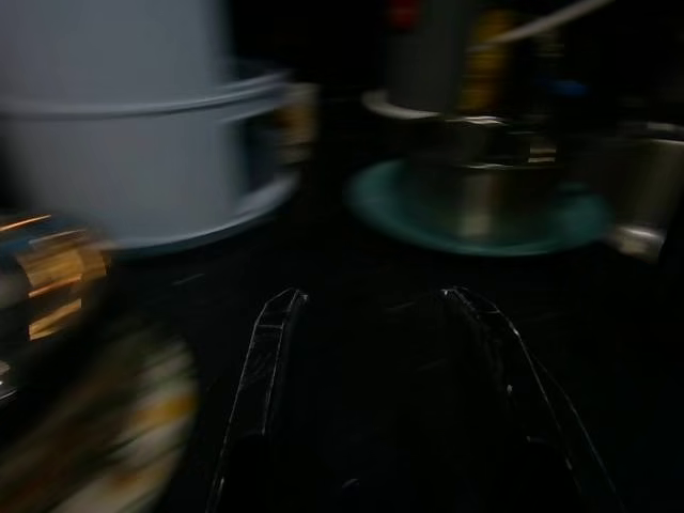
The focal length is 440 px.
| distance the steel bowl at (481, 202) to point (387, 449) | 8.3 inches |
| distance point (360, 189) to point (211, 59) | 6.6 inches |
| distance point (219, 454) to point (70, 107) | 11.7 inches |
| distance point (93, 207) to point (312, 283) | 6.9 inches |
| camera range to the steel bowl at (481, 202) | 12.9 inches |
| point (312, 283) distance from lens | 11.1 inches |
